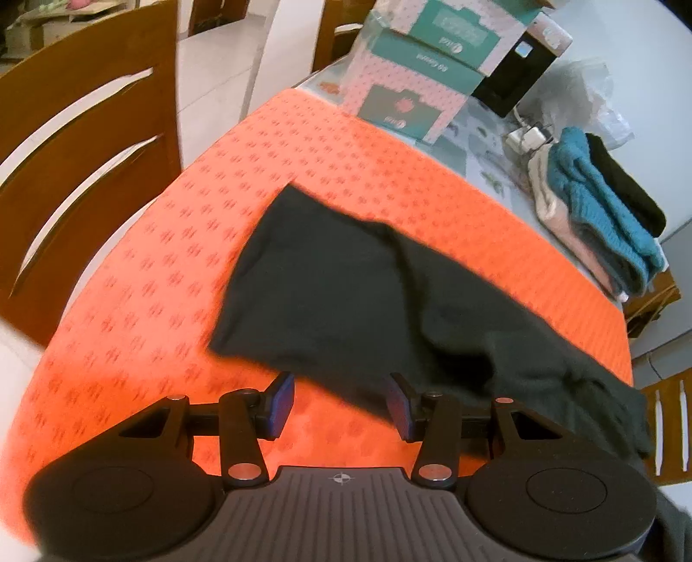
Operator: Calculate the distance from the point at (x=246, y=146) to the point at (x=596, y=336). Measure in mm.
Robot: ~597 millimetres.
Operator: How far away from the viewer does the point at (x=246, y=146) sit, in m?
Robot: ~0.310 metres.
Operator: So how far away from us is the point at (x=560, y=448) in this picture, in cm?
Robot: ~6.0 centimetres.
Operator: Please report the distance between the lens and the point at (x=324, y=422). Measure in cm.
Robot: ~21.9 centimetres.
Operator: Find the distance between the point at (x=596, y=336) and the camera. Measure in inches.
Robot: ~16.8 inches.
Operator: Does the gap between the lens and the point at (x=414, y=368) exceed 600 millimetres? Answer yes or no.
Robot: No.
